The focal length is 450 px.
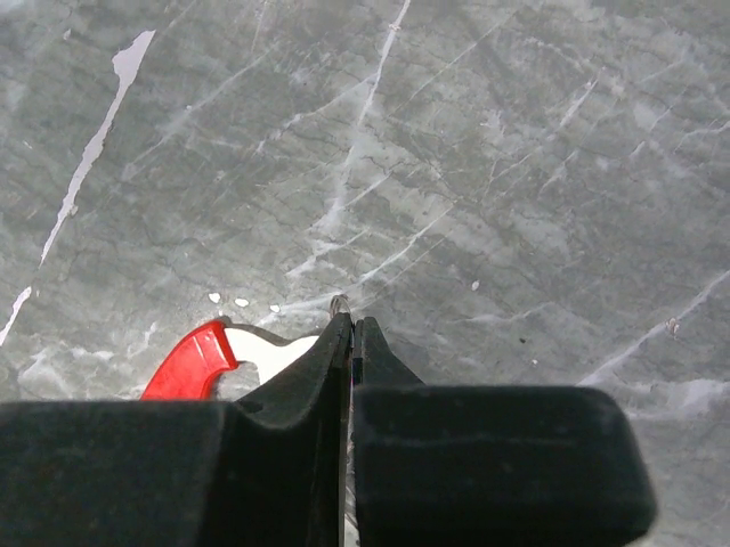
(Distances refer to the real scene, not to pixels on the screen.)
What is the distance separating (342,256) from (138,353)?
94 millimetres

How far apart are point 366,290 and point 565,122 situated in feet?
0.287

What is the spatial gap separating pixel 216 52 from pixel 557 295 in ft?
0.482

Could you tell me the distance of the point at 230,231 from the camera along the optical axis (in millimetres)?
167

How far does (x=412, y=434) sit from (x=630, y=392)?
155 millimetres

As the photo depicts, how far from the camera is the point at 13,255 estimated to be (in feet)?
0.592

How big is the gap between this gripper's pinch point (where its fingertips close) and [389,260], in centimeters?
2.5

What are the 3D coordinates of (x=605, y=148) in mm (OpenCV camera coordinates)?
(76, -40, 146)

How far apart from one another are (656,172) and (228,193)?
0.147 m

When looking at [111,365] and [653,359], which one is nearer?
[653,359]

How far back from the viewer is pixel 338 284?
0.540 ft

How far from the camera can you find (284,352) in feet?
0.557

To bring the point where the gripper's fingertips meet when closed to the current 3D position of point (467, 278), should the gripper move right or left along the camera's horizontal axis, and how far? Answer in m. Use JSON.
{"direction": "right", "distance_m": 0.036}

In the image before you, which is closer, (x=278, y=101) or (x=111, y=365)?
(x=278, y=101)

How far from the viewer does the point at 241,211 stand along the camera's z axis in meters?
0.165

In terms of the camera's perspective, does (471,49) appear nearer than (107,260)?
Yes

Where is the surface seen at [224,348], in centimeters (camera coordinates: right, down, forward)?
(-5.7, 3.0, 17.2)

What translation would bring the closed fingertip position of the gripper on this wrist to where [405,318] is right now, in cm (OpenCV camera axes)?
(1.5, 0.1, 1.4)

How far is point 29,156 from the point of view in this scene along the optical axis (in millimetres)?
173

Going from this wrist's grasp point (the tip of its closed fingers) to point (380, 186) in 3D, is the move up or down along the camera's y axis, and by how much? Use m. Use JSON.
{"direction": "up", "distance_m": 0.046}

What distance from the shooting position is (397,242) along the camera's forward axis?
15.9 cm

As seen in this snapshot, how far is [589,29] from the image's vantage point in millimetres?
141

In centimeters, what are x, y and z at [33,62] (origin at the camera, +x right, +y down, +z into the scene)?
(-12.8, -7.8, 16.7)

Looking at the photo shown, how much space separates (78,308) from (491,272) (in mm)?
163

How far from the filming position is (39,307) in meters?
0.182
